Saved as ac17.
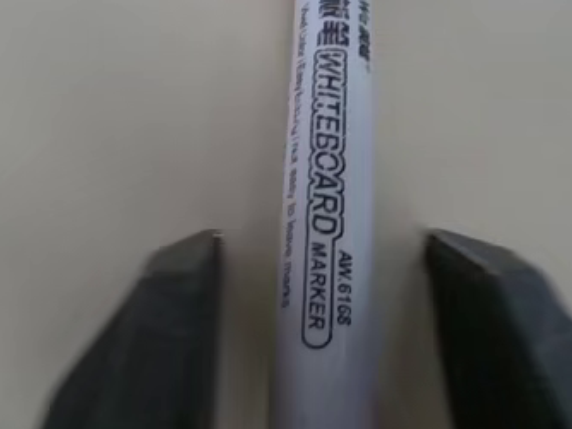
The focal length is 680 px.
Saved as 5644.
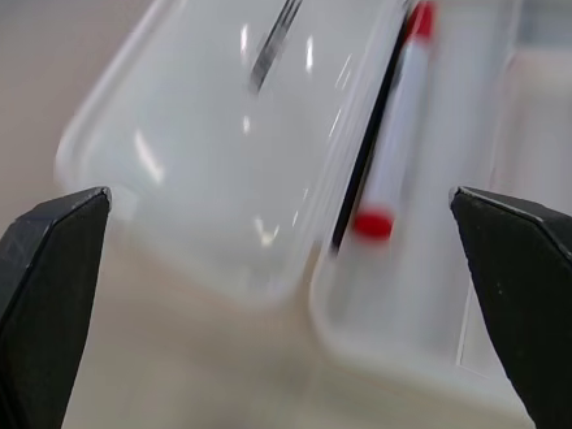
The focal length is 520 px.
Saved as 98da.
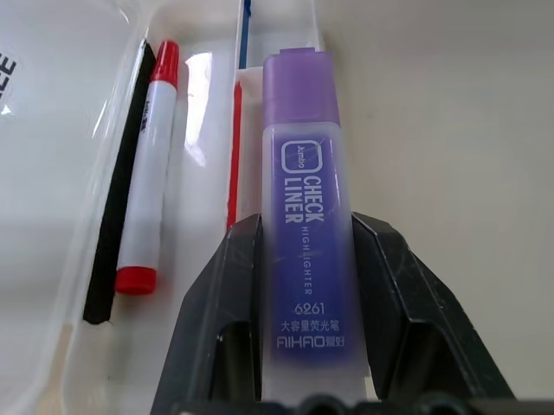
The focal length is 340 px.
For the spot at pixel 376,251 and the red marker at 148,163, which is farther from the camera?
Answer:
The red marker at 148,163.
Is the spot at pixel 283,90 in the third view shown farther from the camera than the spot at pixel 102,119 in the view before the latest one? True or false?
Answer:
False.
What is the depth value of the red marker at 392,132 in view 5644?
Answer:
About 20.8 centimeters.
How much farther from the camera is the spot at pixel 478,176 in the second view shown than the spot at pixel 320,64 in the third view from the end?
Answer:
9.0 centimeters.
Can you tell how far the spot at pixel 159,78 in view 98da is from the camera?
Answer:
About 15.9 centimeters.
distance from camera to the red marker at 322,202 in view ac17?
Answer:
About 10.3 centimeters.
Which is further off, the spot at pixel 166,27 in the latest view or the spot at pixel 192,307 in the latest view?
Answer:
The spot at pixel 166,27 in the latest view.
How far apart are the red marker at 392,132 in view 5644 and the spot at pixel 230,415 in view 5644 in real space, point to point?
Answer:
About 12.2 centimeters.
